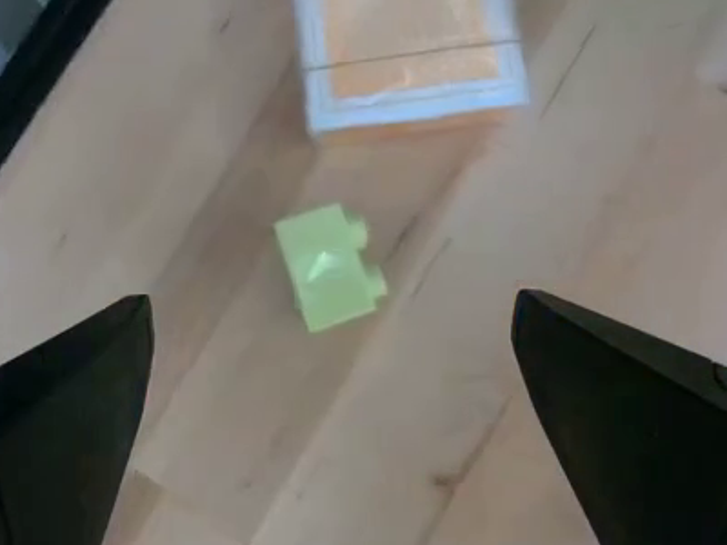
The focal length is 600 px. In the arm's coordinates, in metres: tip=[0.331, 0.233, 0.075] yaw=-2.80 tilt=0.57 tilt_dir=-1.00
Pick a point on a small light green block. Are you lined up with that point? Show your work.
Small light green block: pixel (340, 286)
Where the gripper would land: (361, 332)
Error right in the image ~ -0.004 m
Error up in the image ~ 0.012 m
Image right, in the arm's axes = (cos(yaw), sin(yaw)) = (cos(-2.80), sin(-2.80)) = (-0.942, -0.335)
Image up, in the arm's axes = (-sin(yaw), cos(yaw)) = (0.335, -0.942)
Move = error right * image right + error up * image up = -0.004 * (-0.942, -0.335) + 0.012 * (0.335, -0.942) = (0.008, -0.010) m
Target = tip + move = (0.331, 0.233) + (0.008, -0.010) = (0.339, 0.223) m
Distance to move = sqrt(0.008**2 + (-0.010)**2) = 0.013 m
Lined up (within 0.02 m)? 0.013 < 0.02, so yes
